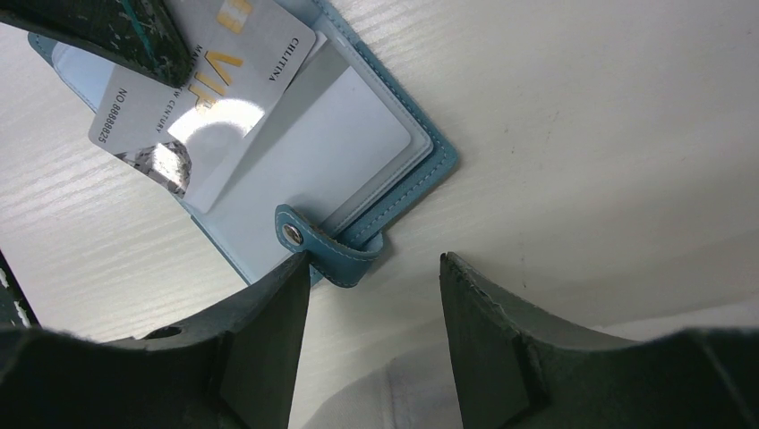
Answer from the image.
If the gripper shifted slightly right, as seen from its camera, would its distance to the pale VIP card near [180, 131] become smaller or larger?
Larger
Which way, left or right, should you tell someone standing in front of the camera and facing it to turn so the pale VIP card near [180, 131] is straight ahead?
Right
